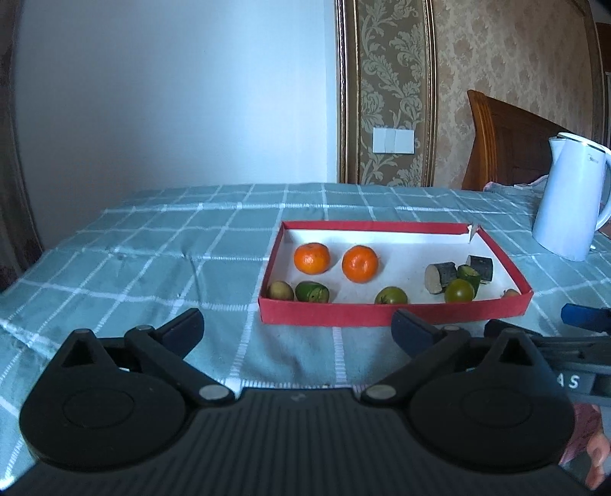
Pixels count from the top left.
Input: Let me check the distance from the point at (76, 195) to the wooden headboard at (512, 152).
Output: approximately 1843 millimetres
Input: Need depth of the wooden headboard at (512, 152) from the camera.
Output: approximately 991 millimetres
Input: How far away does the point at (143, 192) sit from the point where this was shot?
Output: approximately 736 millimetres
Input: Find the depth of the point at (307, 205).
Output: approximately 577 millimetres
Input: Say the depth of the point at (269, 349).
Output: approximately 247 millimetres
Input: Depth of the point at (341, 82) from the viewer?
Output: approximately 787 millimetres
